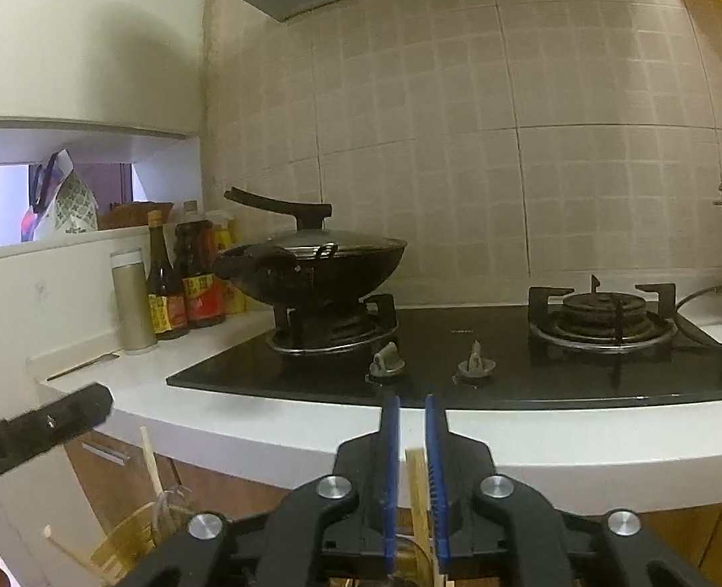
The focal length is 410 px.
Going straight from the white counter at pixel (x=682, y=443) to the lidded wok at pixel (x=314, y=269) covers 46.2 centimetres.
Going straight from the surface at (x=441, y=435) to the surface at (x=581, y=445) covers 23.7 centimetres.
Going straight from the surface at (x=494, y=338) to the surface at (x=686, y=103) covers 68.6 centimetres.
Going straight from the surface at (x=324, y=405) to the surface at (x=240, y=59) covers 101.9 centimetres.
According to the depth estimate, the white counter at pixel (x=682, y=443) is 22.6 centimetres from the camera.
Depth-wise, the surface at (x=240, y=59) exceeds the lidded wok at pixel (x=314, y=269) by 45.1 centimetres.
